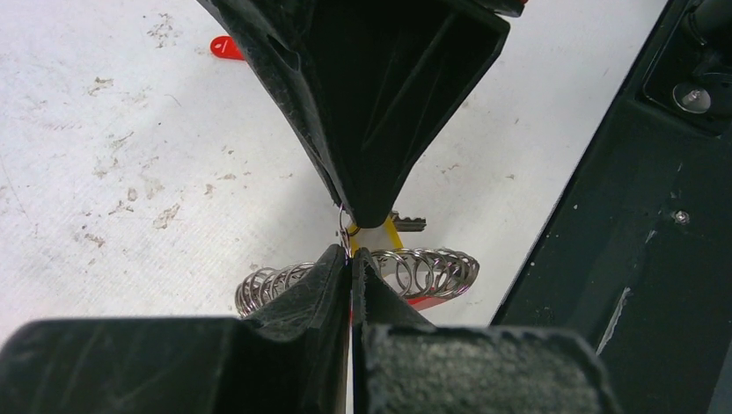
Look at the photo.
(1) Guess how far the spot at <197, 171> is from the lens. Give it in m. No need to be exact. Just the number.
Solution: 0.28
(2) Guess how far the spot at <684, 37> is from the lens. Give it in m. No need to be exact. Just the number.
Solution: 0.33
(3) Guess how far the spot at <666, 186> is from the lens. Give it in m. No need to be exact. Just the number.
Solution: 0.29
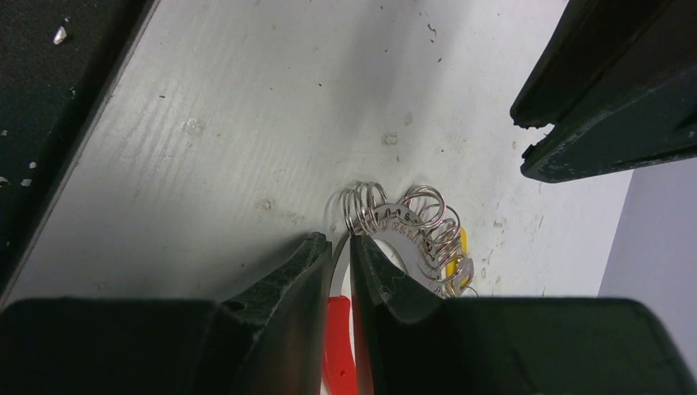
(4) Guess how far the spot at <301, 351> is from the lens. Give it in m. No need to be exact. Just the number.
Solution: 0.09
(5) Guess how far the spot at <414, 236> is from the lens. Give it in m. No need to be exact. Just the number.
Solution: 0.20
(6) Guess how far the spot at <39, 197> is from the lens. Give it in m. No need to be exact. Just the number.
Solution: 0.09
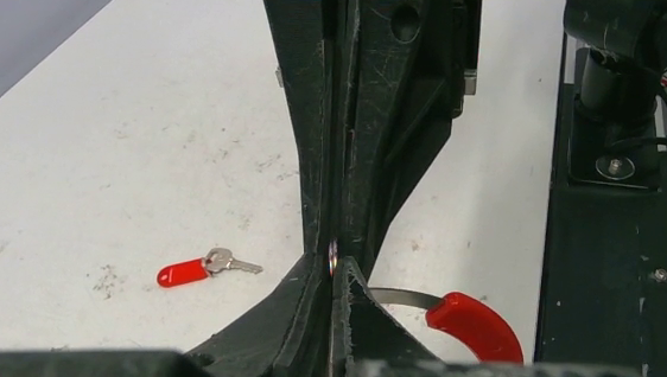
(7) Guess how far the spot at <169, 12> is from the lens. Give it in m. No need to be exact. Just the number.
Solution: 0.80
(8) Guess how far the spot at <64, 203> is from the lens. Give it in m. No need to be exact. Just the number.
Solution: 0.53
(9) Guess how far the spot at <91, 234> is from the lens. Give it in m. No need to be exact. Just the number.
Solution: 0.49
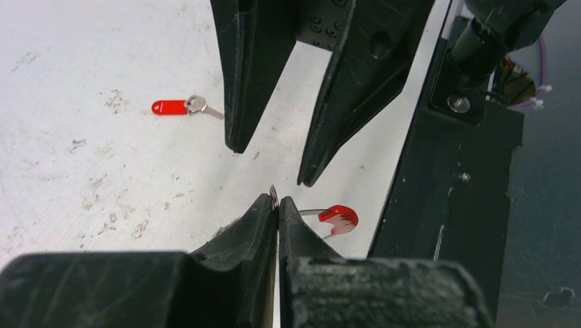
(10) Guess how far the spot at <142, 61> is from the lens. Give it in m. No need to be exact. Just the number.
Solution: 0.41
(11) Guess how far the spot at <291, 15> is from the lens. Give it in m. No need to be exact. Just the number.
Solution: 0.16
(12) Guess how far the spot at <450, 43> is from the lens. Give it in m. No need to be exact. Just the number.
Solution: 0.45
